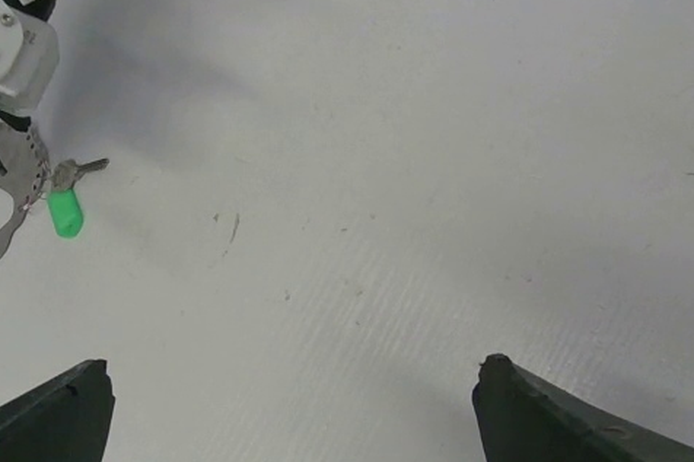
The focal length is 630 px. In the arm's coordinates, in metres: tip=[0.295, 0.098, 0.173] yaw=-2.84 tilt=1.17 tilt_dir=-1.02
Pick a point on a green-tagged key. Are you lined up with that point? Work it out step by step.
Green-tagged key: pixel (63, 201)
Spot straight below the gripper: (473, 404)
Error right in the picture: about -0.283 m
Error up in the picture: about 0.152 m
Picture right, in the arm's axes = (cos(yaw), sin(yaw)) = (cos(-2.84), sin(-2.84)) = (-0.955, -0.297)
Picture up, in the arm's axes = (-sin(yaw), cos(yaw)) = (0.297, -0.955)
Move = error right * picture right + error up * picture up = -0.283 * (-0.955, -0.297) + 0.152 * (0.297, -0.955) = (0.315, -0.061) m
Target = tip + move = (0.295, 0.098) + (0.315, -0.061) = (0.610, 0.037) m
Length of the move = sqrt(0.315^2 + (-0.061)^2) = 0.321 m
Lined up (within 0.02 m)? 0.321 >= 0.02, so no
